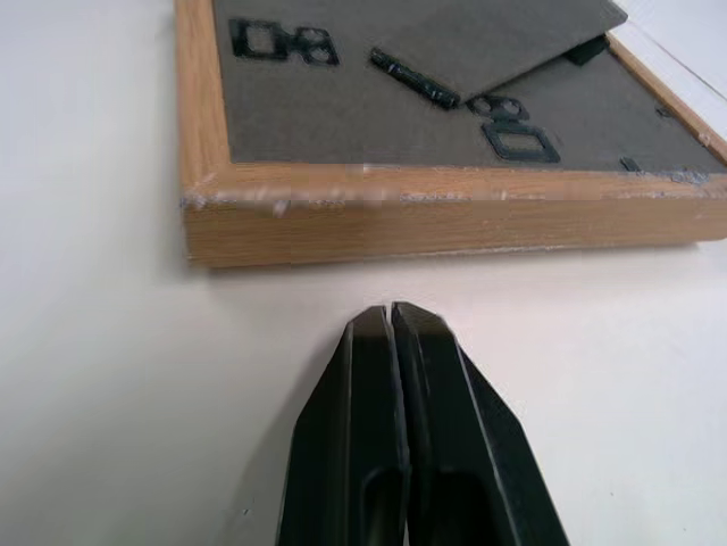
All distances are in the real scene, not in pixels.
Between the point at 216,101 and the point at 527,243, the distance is 3.2 in.
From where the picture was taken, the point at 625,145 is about 5.4 in away.
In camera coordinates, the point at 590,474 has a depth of 3.8 in.
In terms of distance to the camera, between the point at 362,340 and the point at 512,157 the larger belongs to the point at 512,157.
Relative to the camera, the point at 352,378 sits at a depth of 2.6 in.
